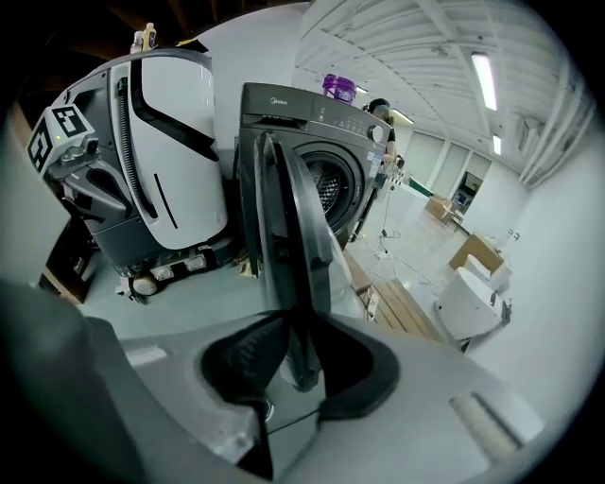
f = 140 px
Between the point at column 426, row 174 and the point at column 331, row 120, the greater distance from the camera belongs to the point at column 426, row 174.
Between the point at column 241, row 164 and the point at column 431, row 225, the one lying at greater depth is the point at column 431, row 225.
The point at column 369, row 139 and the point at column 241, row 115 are 45.7 cm apart.
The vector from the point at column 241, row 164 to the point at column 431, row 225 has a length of 395.9 cm.
